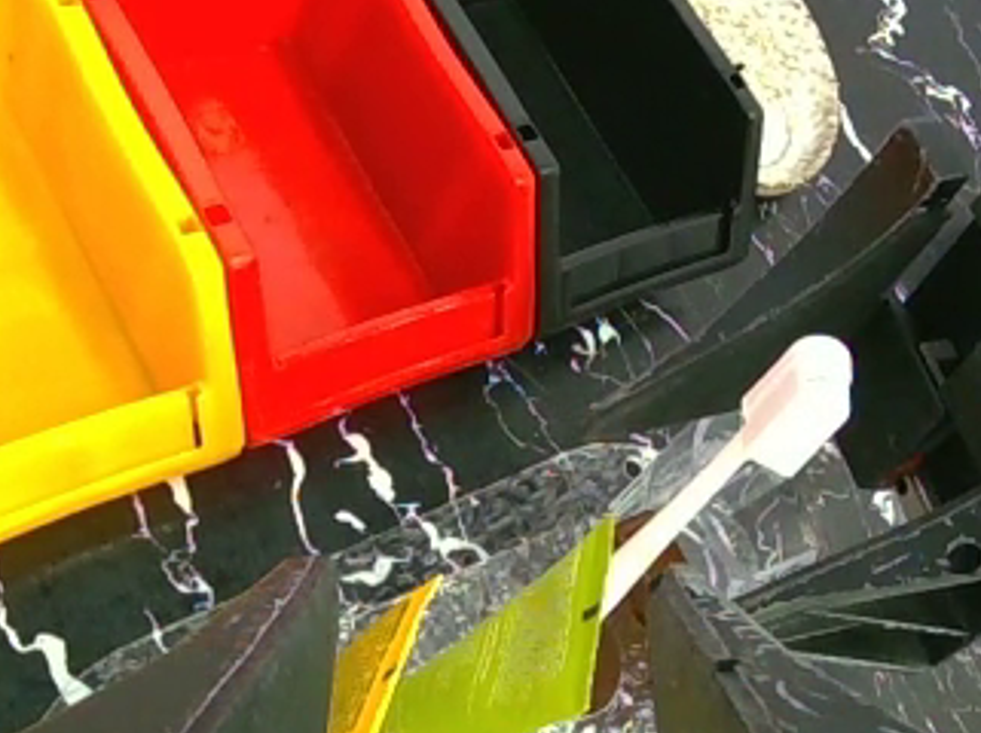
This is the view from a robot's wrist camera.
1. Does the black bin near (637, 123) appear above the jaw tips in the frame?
yes
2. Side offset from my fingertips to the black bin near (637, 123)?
2.3 inches to the right
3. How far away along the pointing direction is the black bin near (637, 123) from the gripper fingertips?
14.5 inches
